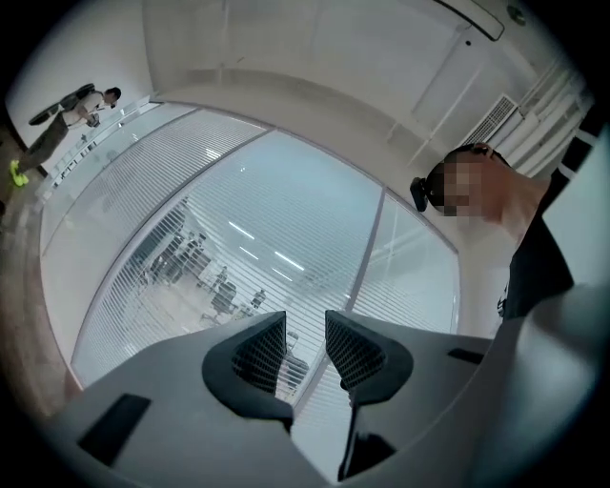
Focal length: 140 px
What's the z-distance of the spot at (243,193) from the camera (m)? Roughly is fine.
0.69 m
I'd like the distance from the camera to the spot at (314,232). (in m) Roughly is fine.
0.71 m
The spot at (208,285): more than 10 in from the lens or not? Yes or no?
yes
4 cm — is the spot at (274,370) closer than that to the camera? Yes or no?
no
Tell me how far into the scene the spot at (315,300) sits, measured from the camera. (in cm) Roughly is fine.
58 cm
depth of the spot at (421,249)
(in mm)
886 mm
